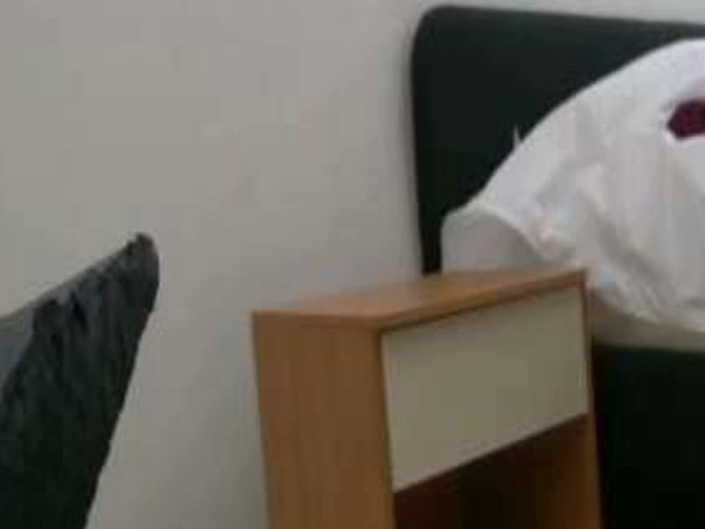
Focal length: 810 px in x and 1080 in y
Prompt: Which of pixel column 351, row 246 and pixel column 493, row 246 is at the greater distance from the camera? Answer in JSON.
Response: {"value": "pixel column 351, row 246"}

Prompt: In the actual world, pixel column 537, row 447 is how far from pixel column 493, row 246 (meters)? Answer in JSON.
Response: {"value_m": 0.25}

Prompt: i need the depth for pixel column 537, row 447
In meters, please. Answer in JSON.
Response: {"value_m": 1.20}

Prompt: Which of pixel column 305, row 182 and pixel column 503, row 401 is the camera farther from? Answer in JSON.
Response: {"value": "pixel column 305, row 182"}

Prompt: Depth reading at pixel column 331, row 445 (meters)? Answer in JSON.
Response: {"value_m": 1.02}

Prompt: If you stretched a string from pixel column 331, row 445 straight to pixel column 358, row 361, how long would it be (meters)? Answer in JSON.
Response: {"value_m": 0.11}

